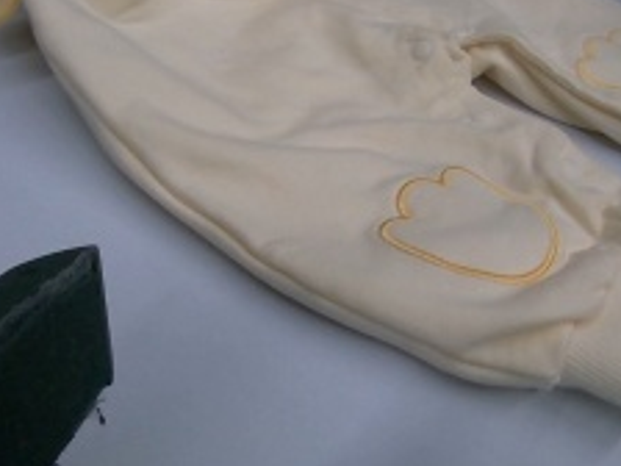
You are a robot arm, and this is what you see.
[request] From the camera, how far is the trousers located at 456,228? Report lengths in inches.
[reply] That's 8 in.
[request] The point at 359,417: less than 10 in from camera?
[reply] Yes.
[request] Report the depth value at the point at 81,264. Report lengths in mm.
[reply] It's roughly 79 mm from the lens.
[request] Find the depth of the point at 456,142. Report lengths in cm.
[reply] 24 cm or so.
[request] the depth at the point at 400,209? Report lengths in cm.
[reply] That's 21 cm.
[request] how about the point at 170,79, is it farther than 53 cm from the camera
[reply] No.
